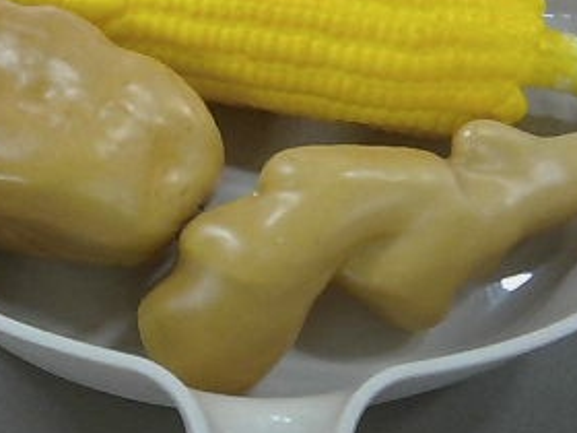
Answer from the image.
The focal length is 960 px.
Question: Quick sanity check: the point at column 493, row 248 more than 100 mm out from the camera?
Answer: yes

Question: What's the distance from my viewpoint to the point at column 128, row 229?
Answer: That's 211 mm.

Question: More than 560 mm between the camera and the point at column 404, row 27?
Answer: no

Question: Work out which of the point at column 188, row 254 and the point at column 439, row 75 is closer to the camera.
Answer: It's the point at column 188, row 254.

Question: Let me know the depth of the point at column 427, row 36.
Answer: 241 mm, roughly.

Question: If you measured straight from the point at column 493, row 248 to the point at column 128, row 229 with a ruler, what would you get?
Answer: It comes to 85 mm.

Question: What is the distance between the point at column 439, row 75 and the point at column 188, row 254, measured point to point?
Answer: Roughly 81 mm in a straight line.

